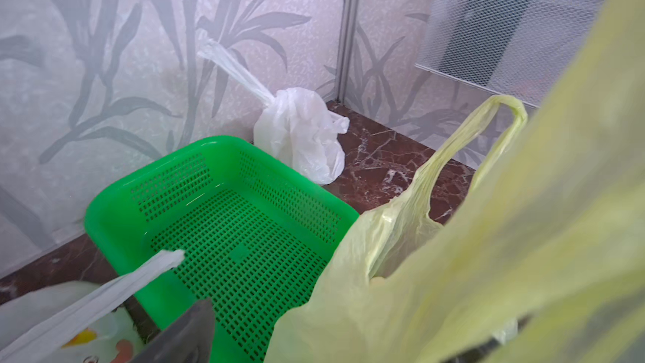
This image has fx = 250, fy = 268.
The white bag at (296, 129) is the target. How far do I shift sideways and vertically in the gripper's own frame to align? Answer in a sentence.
The sideways and vertical offset from the gripper's axis to the white bag at (296, 129) is 5.0 cm left and 6.0 cm down.
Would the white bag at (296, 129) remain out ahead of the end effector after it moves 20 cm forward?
yes
